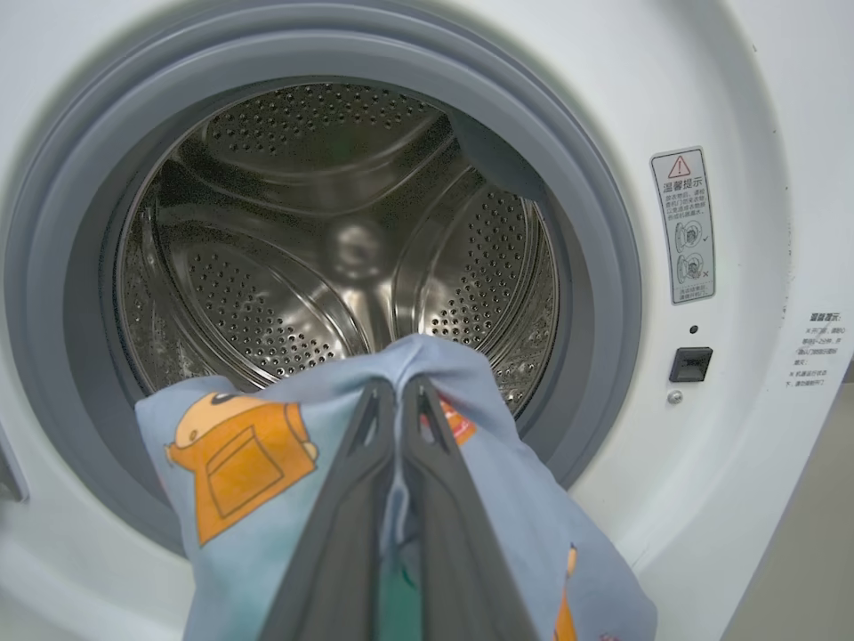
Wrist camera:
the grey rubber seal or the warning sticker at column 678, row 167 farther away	the warning sticker
